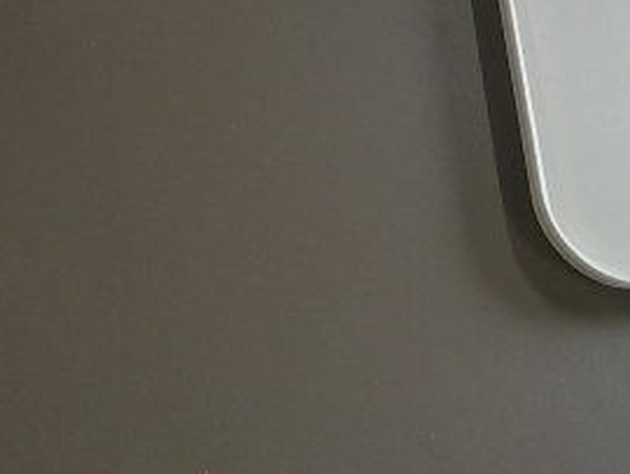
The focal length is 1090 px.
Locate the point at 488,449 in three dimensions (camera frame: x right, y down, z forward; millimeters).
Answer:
(55, 66, 347)

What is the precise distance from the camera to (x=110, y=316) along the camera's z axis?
0.331 m

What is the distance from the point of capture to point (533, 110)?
1.255ft

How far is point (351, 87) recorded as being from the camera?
14.61 inches

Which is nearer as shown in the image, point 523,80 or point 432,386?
point 432,386

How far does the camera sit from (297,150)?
360 millimetres

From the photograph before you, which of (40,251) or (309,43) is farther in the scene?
(309,43)

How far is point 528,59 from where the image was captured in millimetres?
391

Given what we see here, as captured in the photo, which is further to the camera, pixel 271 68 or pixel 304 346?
pixel 271 68

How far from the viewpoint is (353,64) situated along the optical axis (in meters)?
0.374

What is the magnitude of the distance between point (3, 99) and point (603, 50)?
0.215 metres

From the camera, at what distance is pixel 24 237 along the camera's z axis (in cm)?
33.2

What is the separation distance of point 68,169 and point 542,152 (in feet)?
0.528

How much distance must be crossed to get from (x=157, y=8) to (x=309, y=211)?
0.085m

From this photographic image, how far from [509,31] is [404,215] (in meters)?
0.080

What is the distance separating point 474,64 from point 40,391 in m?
0.182

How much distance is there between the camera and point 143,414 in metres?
0.326

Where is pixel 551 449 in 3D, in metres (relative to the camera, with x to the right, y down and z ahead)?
(0.076, 0.068, 0.352)

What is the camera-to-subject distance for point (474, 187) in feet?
1.219

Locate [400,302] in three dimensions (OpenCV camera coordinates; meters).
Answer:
(0.028, 0.021, 0.354)

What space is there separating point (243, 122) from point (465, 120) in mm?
79
